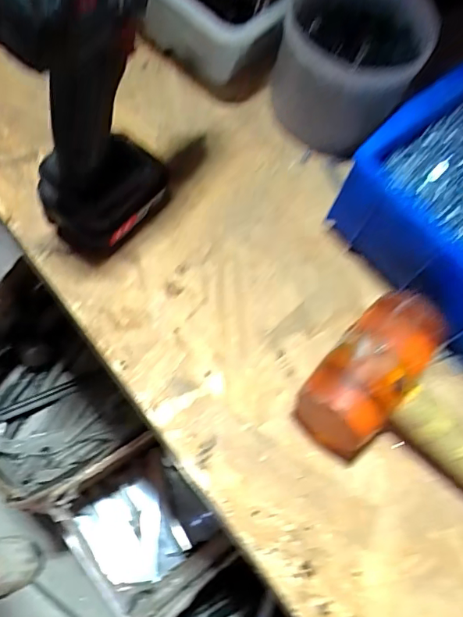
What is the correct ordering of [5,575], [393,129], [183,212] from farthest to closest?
[5,575] > [183,212] > [393,129]

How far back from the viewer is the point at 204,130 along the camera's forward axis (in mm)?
490

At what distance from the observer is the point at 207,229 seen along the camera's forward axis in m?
0.443

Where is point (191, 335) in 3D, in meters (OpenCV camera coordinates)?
(-0.031, 0.021, 0.408)

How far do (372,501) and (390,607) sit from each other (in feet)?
0.225

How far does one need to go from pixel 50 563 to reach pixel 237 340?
0.963 meters

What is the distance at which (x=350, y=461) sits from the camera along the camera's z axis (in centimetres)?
38.3

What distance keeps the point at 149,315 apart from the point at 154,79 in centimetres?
23.0

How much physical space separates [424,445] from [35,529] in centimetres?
100.9

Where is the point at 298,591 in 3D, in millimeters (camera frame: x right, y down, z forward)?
(45, 188, 342)

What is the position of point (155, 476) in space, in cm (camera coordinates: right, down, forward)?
(-13.4, 29.9, 91.5)

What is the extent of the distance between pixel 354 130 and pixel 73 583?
1074 mm

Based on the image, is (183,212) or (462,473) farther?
(183,212)

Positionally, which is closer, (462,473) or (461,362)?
(462,473)

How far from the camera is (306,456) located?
37.8 cm

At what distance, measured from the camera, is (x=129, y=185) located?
1.263 feet

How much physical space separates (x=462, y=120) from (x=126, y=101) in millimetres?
277

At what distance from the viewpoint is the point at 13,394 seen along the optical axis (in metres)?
0.920

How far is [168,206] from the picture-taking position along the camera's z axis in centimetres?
44.3

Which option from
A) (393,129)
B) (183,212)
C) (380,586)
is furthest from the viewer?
(183,212)

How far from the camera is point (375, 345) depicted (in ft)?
1.167

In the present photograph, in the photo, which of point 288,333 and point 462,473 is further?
point 288,333

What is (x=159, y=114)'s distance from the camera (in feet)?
1.567
